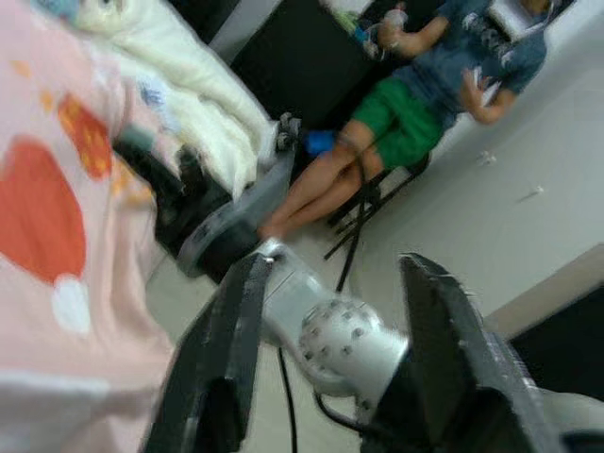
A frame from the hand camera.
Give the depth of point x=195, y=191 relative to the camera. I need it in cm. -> 27.0 centimeters.
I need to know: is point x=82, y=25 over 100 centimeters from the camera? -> No.
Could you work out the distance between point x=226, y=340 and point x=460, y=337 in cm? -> 4.5 centimeters.
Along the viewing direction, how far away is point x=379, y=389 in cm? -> 22.4 centimeters.
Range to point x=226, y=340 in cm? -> 7.4 centimeters.
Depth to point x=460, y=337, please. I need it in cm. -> 7.4 centimeters.
